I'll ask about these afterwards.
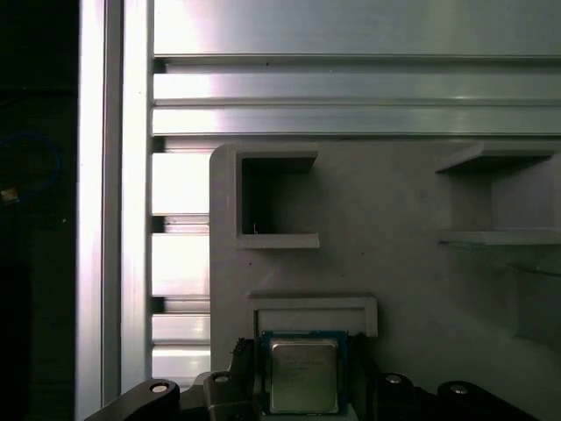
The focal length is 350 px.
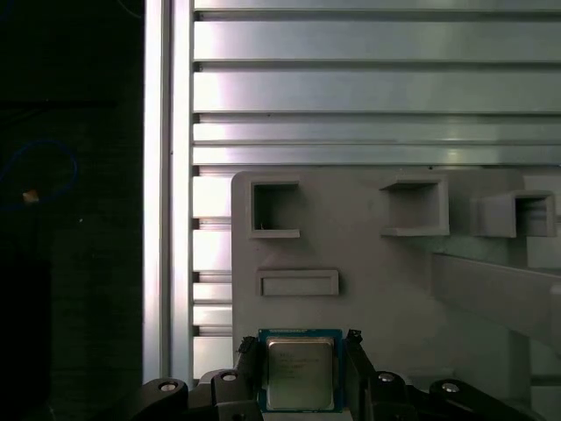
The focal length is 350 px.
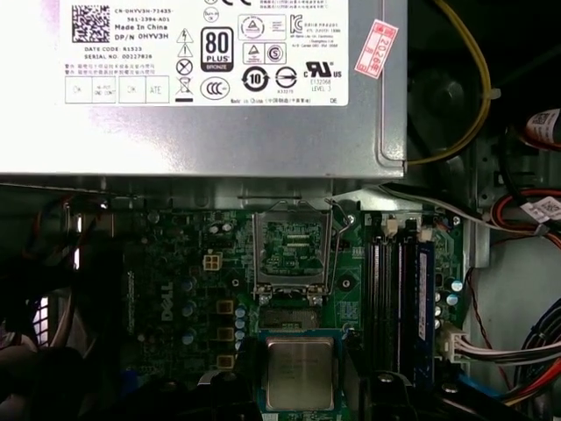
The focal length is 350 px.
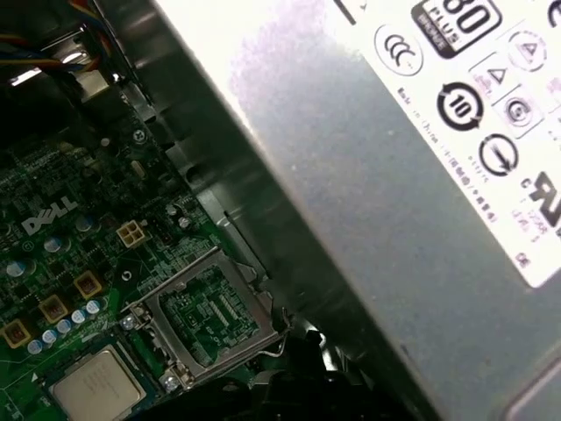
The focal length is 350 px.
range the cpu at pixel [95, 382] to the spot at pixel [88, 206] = 8.4 centimetres
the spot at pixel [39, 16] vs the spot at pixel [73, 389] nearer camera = the spot at pixel [39, 16]
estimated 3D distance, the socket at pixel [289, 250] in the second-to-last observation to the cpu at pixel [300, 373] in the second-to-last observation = 9.7 centimetres
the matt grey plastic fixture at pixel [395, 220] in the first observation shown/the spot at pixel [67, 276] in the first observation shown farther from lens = the spot at pixel [67, 276] in the first observation shown
